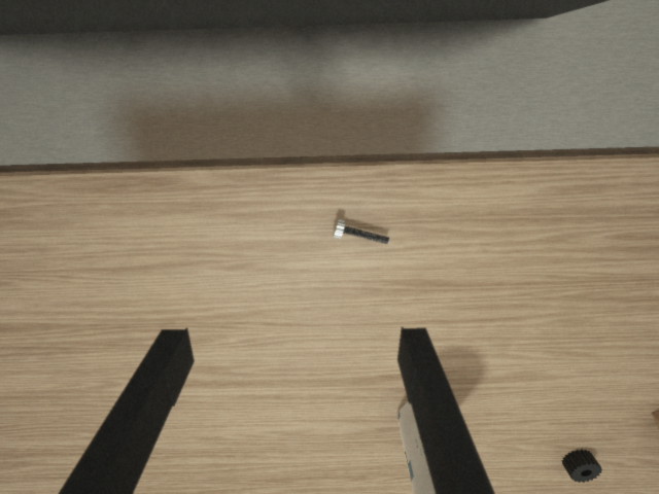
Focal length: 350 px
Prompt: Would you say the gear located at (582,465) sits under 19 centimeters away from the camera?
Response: No.

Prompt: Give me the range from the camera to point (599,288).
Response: It's 28.2 centimeters away.

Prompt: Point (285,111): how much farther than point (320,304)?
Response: That's about 82.1 centimeters.

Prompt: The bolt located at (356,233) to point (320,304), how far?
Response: That's roughly 7.2 centimeters.

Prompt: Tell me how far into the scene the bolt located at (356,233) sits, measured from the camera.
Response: Roughly 24.9 centimeters.

